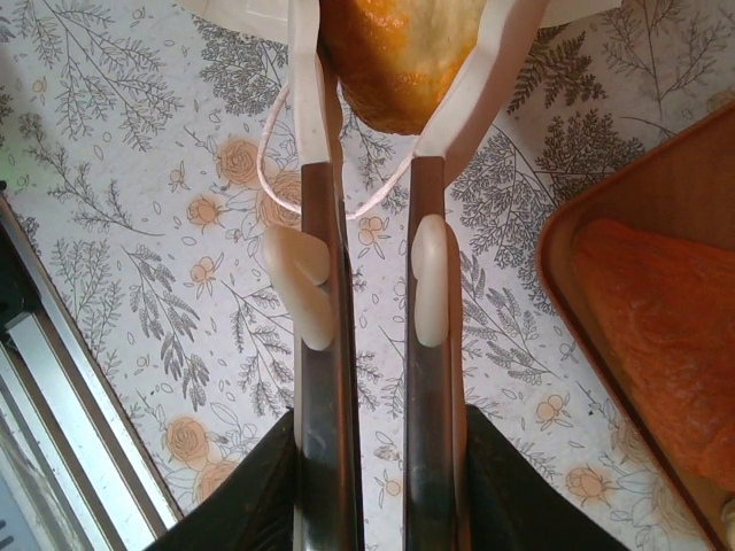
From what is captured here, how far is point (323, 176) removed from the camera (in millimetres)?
91

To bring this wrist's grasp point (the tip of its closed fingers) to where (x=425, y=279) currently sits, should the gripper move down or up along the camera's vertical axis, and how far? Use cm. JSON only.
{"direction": "up", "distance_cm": 3.2}

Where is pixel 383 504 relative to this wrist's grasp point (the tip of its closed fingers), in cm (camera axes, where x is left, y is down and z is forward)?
(-0.6, 9.9, 16.3)

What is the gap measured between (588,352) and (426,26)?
19.0cm

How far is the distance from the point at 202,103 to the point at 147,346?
0.157 metres

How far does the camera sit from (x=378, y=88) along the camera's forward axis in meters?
0.118

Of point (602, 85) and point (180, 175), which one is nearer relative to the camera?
point (602, 85)

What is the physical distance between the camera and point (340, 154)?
0.100 meters

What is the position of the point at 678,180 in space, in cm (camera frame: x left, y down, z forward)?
(-16.7, -5.3, 23.9)

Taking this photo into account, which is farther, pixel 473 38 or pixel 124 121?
pixel 124 121

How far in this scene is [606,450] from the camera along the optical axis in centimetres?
24.4

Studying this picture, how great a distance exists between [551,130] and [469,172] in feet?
0.170

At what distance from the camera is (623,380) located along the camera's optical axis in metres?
0.239

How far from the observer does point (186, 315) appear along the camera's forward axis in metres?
0.278

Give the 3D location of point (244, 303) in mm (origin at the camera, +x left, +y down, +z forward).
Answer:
(76, 15, 273)

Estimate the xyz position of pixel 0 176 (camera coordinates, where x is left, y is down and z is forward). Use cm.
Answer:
(24.8, -7.0, 29.7)

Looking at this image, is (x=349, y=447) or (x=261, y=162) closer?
(x=349, y=447)

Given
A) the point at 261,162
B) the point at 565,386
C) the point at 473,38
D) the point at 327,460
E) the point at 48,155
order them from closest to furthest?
1. the point at 327,460
2. the point at 473,38
3. the point at 565,386
4. the point at 261,162
5. the point at 48,155

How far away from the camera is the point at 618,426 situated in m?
0.244

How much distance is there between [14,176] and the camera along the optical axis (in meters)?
0.296

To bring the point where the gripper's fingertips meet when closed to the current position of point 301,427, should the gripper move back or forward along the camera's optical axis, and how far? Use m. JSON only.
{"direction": "back", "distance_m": 0.018}

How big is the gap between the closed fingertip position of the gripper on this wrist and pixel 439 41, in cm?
9.3

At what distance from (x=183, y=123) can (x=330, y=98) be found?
218 millimetres

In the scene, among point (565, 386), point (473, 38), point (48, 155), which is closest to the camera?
point (473, 38)

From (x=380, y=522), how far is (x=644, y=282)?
19.3cm

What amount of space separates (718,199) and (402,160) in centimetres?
17.1

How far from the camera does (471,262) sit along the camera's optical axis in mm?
256
